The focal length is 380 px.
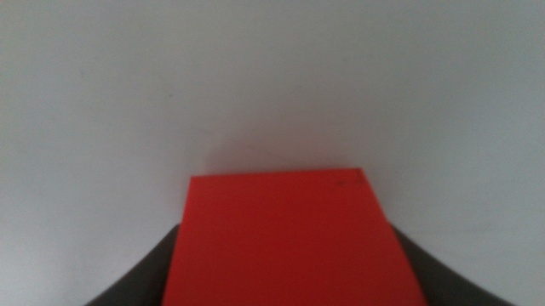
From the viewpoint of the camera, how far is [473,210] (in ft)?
0.420

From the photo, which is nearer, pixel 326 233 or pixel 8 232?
pixel 326 233

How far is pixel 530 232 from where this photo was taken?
0.134 m

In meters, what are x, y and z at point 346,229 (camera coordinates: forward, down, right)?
(0.091, 0.018, 0.016)

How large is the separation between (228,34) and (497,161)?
0.298ft

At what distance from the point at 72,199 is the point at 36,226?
15mm

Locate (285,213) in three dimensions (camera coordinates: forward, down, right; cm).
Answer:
(9.5, 1.5, 0.2)

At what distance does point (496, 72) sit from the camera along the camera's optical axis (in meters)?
0.109

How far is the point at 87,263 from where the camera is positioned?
124 mm

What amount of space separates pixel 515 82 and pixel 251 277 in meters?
0.093

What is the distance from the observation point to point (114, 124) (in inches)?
4.17

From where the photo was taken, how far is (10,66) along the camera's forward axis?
0.098 metres

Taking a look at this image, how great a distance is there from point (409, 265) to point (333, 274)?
0.066 ft

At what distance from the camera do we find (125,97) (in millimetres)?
103

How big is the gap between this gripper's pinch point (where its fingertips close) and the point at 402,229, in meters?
0.040

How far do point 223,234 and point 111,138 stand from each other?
0.147 feet

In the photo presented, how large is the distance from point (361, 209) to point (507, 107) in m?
0.056

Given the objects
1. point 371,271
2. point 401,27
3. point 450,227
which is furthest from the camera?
point 450,227

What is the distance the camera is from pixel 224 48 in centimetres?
10.0

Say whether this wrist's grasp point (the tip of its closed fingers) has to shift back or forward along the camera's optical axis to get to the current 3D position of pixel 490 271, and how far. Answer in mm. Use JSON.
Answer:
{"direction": "forward", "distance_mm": 21}

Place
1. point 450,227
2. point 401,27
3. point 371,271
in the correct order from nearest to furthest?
1. point 371,271
2. point 401,27
3. point 450,227

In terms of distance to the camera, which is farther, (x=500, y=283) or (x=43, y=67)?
(x=500, y=283)

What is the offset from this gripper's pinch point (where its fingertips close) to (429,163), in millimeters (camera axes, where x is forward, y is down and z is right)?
(0, -26, 43)

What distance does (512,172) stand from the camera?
0.123m

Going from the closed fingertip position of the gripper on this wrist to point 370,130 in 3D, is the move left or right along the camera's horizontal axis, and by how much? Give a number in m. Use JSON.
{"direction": "right", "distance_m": 0.024}

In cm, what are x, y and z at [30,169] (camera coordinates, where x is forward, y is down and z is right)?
(10.9, 0.4, -6.9)

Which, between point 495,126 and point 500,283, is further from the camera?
point 500,283
